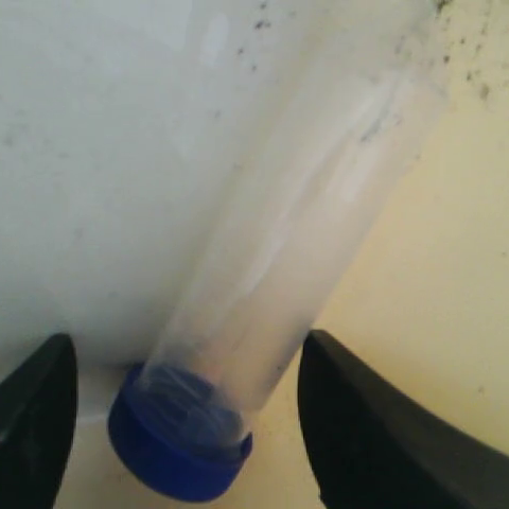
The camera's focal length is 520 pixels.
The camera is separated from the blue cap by 10.7 cm.
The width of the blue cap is 3.1 cm.
